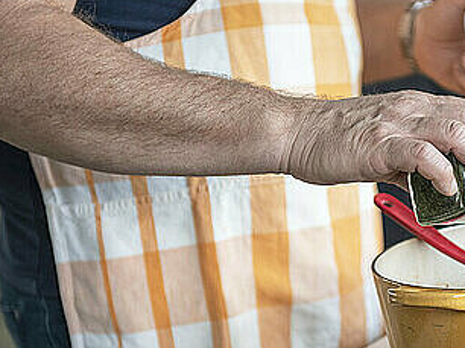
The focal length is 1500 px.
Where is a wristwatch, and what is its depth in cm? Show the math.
Location: (409, 31)
Endpoints: (411, 69), (414, 0)
Span in pixels = √((414 − 411)² + (69 − 0)²) = 69 px
Physical span ≈ 7.6 cm
Distance from the camera = focal length × physical span / span in pixels = 1500 × 7.6 / 69 = 165.2 cm
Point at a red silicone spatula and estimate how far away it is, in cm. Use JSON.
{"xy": [444, 242], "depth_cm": 124.1}
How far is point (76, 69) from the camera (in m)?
1.153
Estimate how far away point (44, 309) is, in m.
1.538
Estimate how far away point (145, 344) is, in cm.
142.2
